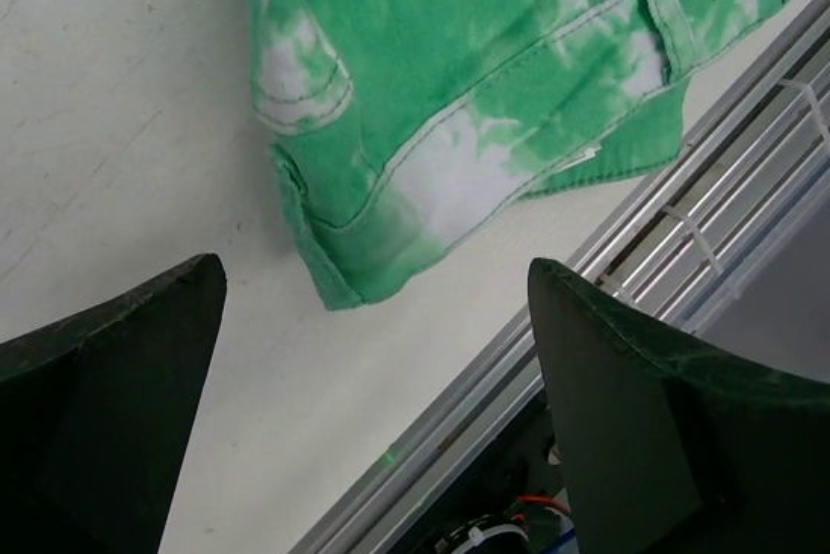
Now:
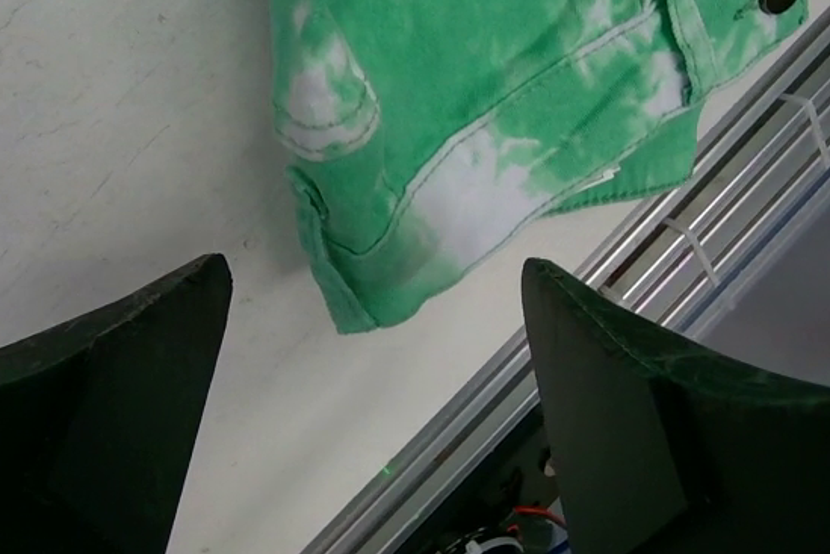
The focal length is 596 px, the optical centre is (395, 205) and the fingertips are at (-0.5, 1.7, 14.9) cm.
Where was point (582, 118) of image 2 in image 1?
[562, 98]
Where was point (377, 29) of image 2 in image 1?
[352, 12]
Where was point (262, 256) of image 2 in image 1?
[256, 238]
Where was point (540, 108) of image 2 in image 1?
[519, 88]
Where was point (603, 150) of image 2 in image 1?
[584, 129]
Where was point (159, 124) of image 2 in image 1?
[151, 111]
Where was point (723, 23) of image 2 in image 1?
[701, 2]
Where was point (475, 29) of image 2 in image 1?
[452, 13]
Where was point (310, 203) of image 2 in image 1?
[289, 177]
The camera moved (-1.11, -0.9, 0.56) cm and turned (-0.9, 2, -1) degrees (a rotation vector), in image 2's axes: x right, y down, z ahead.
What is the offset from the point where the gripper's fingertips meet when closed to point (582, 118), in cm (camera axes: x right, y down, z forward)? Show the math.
Match in image 1: (562, 98)
Lens distortion: small
With the camera's turn undone = (562, 98) rotated by (0.9, -2, 1) degrees = (542, 92)
Disparity in x = 542 - 582 = -40 px
Pixels from centre = 542 - 395 = 147 px
Depth = (focal length * move right - pixels from centre * move ahead) / disparity = (596 * (-1.11) - 147 * 0.56) / (-40) = (-661.56 - 82.32) / (-40) = -743.88 / (-40) = 18.6 cm
Right of the camera = (x - centre x) * depth / focal length = (582 - 395) * 18.6 / 596 = 5.8 cm
Down from the camera = (y - centre y) * depth / focal length = (118 - 205) * 18.6 / 596 = -2.7 cm
From the fingertips = (right, down, depth) - fingertips = (5.8, -2.7, 18.6) - (-0.5, 1.7, 14.9) = (6.3, -4.4, 3.7) cm
If I closed now, would that point be between the fingertips? no
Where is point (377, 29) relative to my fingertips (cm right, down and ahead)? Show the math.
Match in image 1: (352, 12)
Lens distortion: small
With the camera's turn undone = (352, 12) rotated by (0.9, -2, 1) degrees = (334, 0)
Disparity in x = 334 - 377 = -43 px
Pixels from centre = 334 - 395 = -61 px
Depth = (focal length * move right - pixels from centre * move ahead) / disparity = (596 * (-1.11) - (-61) * 0.56) / (-43) = (-661.56 - (-34.16)) / (-43) = -627.4 / (-43) = 14.6 cm
Right of the camera = (x - centre x) * depth / focal length = (377 - 395) * 14.6 / 596 = -0.4 cm
Down from the camera = (y - centre y) * depth / focal length = (29 - 205) * 14.6 / 596 = -4.3 cm
From the fingertips = (right, down, depth) - fingertips = (-0.4, -4.3, 14.6) - (-0.5, 1.7, 14.9) = (0.1, -6.0, -0.3) cm
If I closed now, would that point be between the fingertips? no
